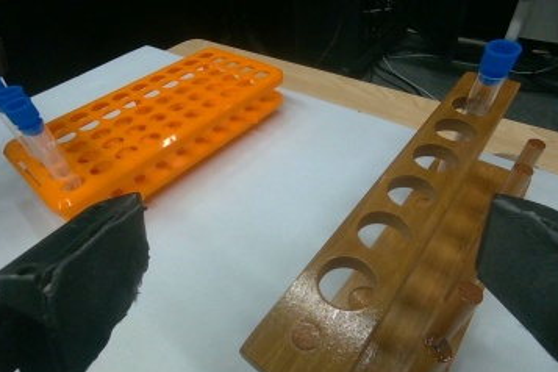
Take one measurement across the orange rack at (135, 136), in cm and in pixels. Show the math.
Physical size ≈ 23.8 cm
Edge pixels: (35, 189), (281, 73)
Apparent size = √((281 − 35)² + (189 − 73)²) = 272 px
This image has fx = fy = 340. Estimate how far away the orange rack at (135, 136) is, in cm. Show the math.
Distance from the camera = focal length × physical size / apparent size = 340 × 23.8 / 272 = 29.8 cm
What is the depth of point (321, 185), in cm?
29.3
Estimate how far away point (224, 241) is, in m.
0.259
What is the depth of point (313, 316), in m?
0.123
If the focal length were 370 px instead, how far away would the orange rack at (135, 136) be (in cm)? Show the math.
Distance from the camera = focal length × physical size / apparent size = 370 × 23.8 / 272 = 32.4 cm
